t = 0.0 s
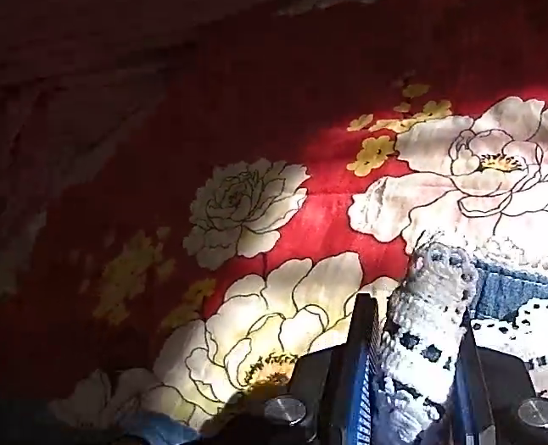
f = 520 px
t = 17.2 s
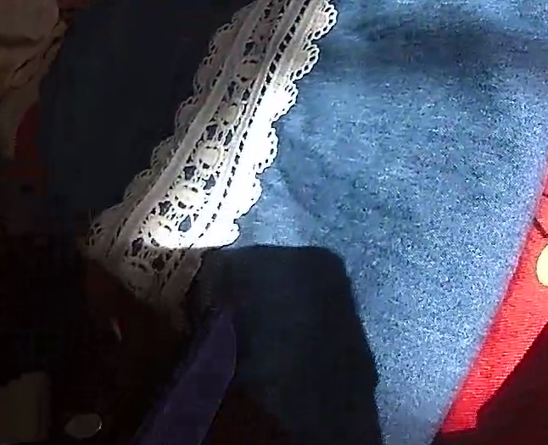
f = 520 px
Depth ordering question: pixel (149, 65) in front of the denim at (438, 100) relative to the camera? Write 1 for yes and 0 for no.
0

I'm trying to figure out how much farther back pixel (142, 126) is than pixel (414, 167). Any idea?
4.9 inches

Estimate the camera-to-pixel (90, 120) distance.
11.5 inches

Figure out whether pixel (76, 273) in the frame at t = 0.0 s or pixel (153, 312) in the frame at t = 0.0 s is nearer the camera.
Pixel (153, 312) in the frame at t = 0.0 s

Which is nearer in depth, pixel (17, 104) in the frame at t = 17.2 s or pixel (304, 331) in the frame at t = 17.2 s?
Pixel (304, 331) in the frame at t = 17.2 s

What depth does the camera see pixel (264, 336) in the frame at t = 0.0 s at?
12.0 inches

